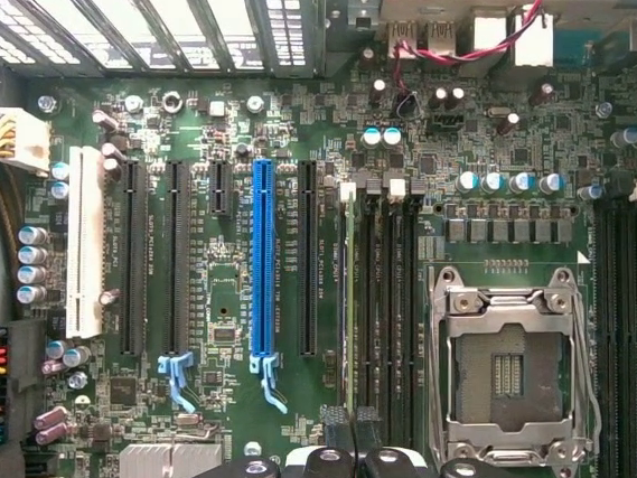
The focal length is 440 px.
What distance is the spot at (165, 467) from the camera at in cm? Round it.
About 20 cm
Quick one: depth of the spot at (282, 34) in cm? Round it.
About 18 cm
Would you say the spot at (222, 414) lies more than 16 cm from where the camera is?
Yes
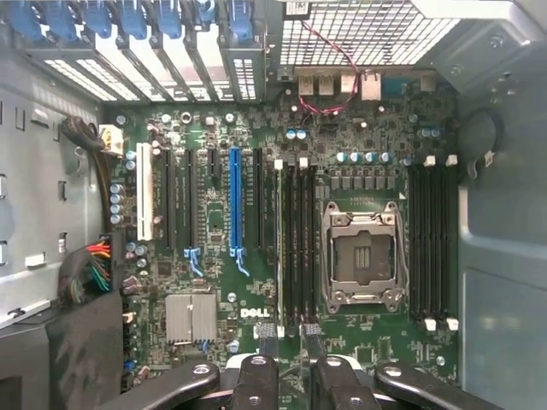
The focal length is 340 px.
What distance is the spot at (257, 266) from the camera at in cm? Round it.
About 31 cm
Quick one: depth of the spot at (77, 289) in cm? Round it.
About 24 cm
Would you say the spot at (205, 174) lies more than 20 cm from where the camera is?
Yes
